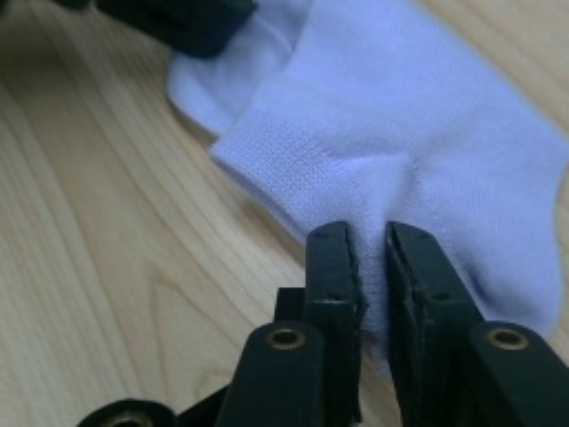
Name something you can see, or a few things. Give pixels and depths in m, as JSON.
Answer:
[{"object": "sock", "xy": [408, 109], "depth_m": 0.101}]

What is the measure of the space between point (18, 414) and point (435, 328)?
0.329 feet

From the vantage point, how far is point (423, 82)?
0.105 metres

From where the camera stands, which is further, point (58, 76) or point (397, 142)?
point (58, 76)

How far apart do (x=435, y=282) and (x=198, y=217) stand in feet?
0.256

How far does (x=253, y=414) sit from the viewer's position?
0.054 metres

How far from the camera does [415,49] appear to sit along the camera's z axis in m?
0.108

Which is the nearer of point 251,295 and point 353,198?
point 353,198

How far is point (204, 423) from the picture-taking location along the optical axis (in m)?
0.063

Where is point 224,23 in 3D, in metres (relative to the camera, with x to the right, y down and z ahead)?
(-0.015, -0.049, 0.128)

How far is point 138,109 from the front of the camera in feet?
0.506

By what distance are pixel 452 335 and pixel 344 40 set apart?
7.4cm

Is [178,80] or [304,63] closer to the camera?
[304,63]

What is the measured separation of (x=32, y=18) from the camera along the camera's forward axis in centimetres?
17.9

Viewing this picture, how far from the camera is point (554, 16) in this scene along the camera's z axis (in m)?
0.156

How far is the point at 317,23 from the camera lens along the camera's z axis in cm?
11.5

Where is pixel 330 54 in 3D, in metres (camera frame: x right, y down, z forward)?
(0.011, -0.037, 0.113)

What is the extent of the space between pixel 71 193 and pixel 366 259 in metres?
0.093
